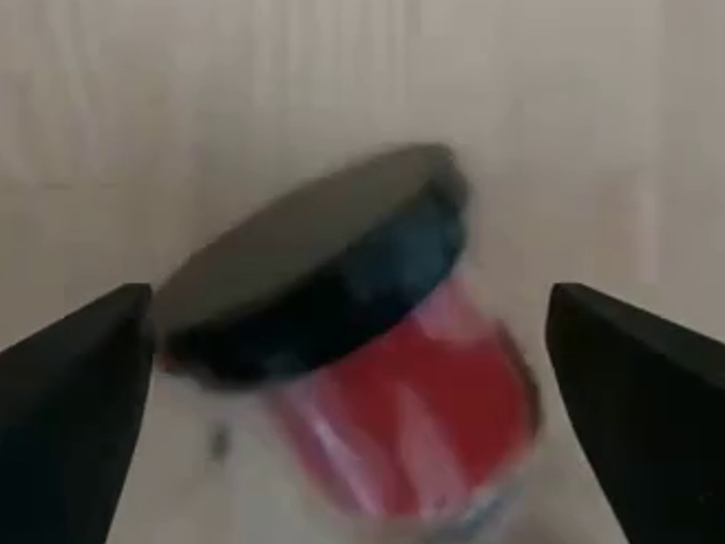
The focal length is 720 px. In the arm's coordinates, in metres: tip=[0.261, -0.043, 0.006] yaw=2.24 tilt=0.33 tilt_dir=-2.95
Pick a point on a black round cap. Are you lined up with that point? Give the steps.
Black round cap: at (303, 284)
Spot straight below the gripper: (349, 309)
Gap right in the image ~ -0.012 m
Gap up in the image ~ 0.008 m
Image right, in the arm's axes = (cos(yaw), sin(yaw)) = (cos(2.24), sin(2.24)) = (-0.620, 0.784)
Image up, in the arm's axes = (-sin(yaw), cos(yaw)) = (-0.784, -0.620)
Move = gap right * image right + gap up * image up = -0.012 * (-0.620, 0.784) + 0.008 * (-0.784, -0.620) = (0.001, -0.014) m
Target = tip + move = (0.261, -0.043) + (0.001, -0.014) = (0.262, -0.057) m
Length of the move = sqrt(0.001**2 + (-0.014)**2) = 0.014 m
Lined up (within 0.02 m)? 0.014 < 0.02, so yes
